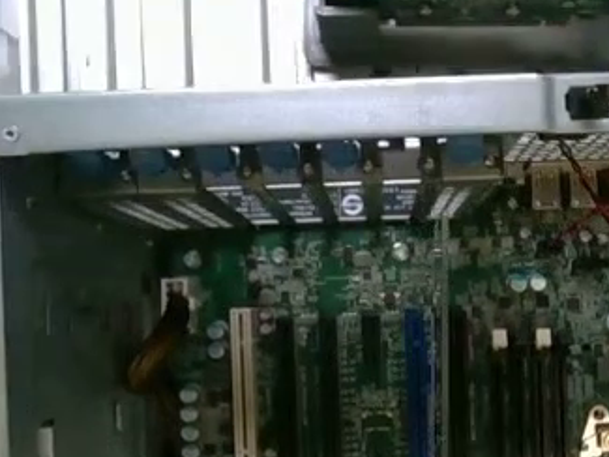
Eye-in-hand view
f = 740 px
Question: In this picture, how far from the camera is the spot at column 529, row 8? A rough figure will do.
Answer: Its depth is about 347 mm.

Question: In this picture, how far from the camera is the spot at column 285, row 330? A rough figure will do.
Answer: Its depth is about 352 mm.

Question: In this picture, how far from the camera is the spot at column 585, row 199? A rough figure will do.
Answer: Its depth is about 337 mm.

Question: In this picture, how far from the camera is the spot at column 252, row 223? A rough figure will do.
Answer: Its depth is about 354 mm.

Question: In this picture, how far from the camera is the spot at column 244, row 102? A rough figure will do.
Answer: Its depth is about 216 mm.

